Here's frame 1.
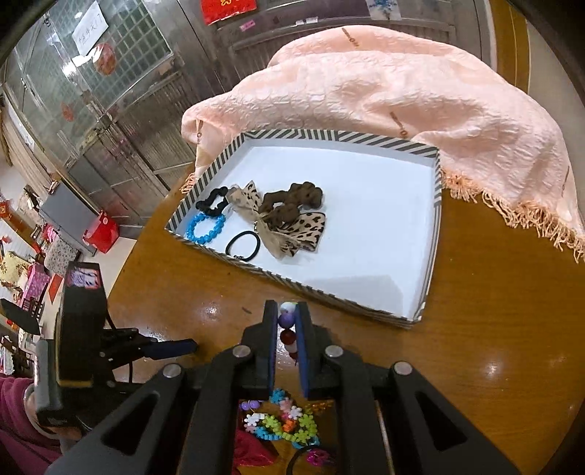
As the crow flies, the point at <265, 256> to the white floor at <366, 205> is 13cm.
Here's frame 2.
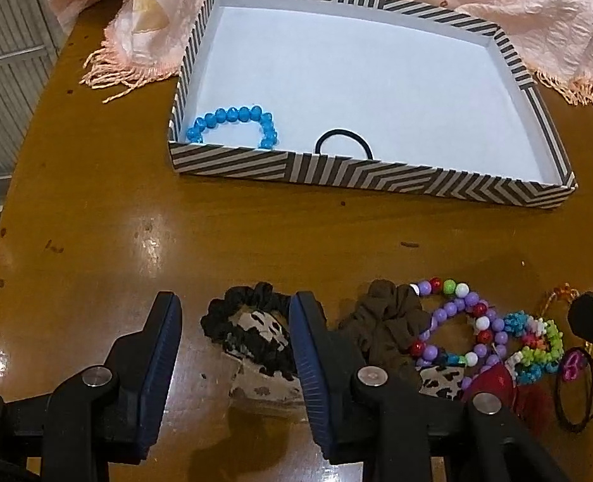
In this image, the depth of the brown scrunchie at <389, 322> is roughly 21cm.
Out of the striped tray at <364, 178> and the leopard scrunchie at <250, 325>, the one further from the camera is the striped tray.
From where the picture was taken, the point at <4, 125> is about 78cm away.
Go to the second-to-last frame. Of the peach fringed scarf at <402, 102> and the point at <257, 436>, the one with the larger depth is the peach fringed scarf at <402, 102>.
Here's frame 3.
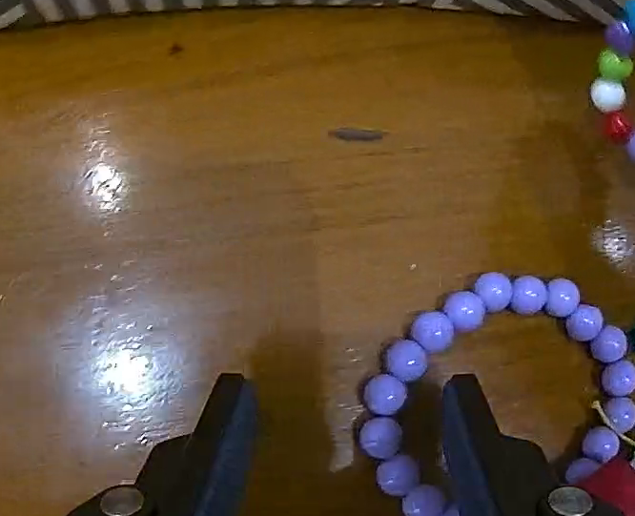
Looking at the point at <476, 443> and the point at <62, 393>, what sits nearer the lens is the point at <476, 443>.
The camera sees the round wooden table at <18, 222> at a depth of 14cm.
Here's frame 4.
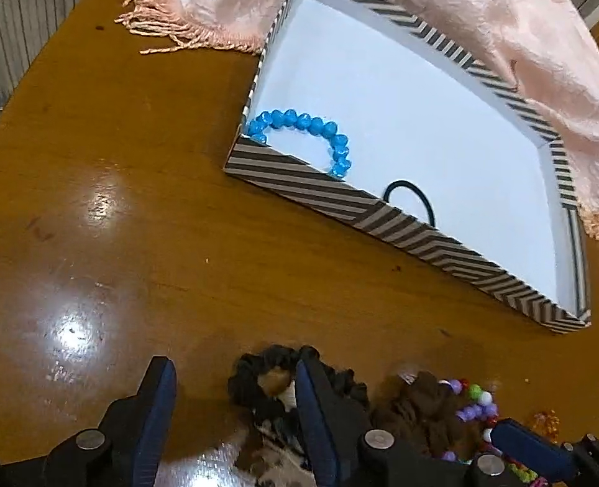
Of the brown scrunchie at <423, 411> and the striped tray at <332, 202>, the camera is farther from the striped tray.
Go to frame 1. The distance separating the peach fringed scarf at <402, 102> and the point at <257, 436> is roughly 43cm.
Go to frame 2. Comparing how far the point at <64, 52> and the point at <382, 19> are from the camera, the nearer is the point at <64, 52>.
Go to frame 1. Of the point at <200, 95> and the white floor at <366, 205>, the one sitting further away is the point at <200, 95>.
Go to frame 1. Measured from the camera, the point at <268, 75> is 31cm away.
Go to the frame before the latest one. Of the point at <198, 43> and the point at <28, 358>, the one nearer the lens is the point at <28, 358>.
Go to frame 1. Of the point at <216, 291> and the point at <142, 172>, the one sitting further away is the point at <142, 172>.
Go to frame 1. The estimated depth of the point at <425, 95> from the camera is 20cm.
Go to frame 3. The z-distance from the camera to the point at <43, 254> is 13cm.
